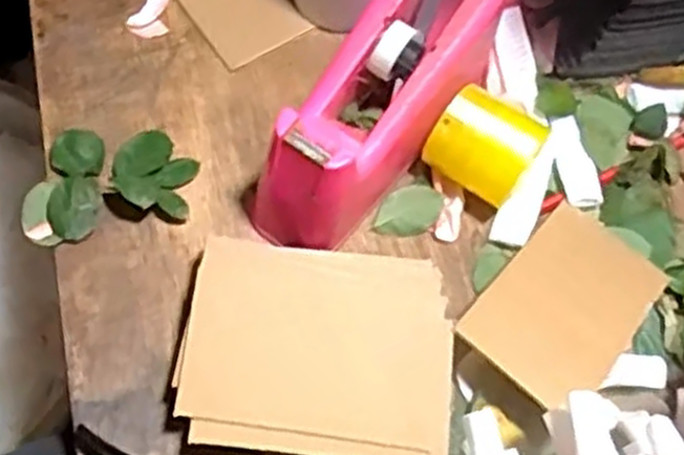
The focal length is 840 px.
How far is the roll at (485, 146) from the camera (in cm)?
52.9
